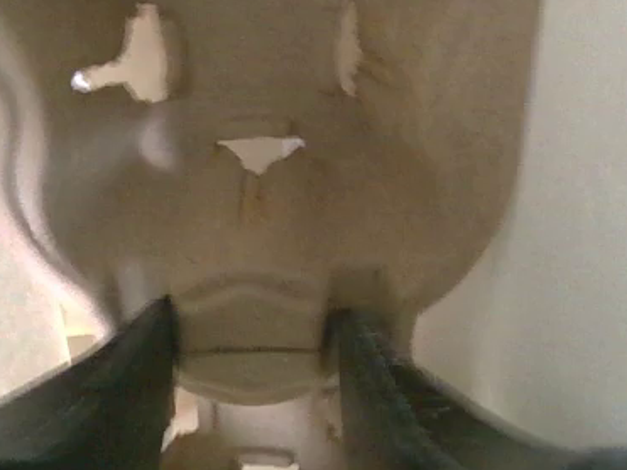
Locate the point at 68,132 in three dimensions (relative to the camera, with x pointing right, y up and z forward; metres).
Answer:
(-0.052, 0.022, 0.139)

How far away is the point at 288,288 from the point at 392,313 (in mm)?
23

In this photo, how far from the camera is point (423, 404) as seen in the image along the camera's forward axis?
3.46 inches

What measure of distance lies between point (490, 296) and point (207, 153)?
0.304 feet

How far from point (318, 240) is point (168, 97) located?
51 mm

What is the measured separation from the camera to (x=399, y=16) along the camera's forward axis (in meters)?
0.137

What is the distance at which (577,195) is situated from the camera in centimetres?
17.4

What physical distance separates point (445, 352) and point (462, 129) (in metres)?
0.095

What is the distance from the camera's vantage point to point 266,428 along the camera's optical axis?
0.162m

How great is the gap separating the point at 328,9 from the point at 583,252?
0.092 meters

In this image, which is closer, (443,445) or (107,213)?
(443,445)

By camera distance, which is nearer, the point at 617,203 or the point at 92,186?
the point at 92,186

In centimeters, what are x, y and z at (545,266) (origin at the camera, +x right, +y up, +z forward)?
(6.3, -0.9, 18.4)

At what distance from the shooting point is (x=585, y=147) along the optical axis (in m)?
0.169

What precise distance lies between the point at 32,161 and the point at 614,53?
134mm

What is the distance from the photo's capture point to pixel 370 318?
0.144 metres

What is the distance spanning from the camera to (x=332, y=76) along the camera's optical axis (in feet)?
0.514

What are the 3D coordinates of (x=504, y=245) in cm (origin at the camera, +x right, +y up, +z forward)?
(5.3, -0.3, 18.7)

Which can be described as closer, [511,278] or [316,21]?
[316,21]

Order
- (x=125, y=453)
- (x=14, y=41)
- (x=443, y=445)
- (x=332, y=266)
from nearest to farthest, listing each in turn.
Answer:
(x=443, y=445) < (x=125, y=453) < (x=14, y=41) < (x=332, y=266)

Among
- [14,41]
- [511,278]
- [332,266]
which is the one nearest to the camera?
[14,41]

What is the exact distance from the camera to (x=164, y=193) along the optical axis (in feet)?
0.507

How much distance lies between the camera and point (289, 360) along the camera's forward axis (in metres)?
0.145
